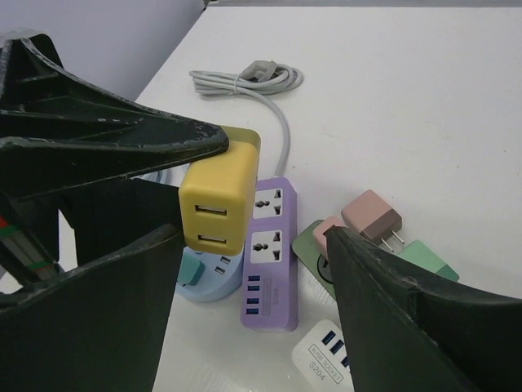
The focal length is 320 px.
[INFO] fingertips to the white power strip at (320, 357): 17.2 centimeters
[INFO] tool tip to the purple power strip at (269, 308) along axis: 2.8 centimeters
[INFO] the purple power strip at (269, 308) left-right offset: 1.2 centimeters to the right
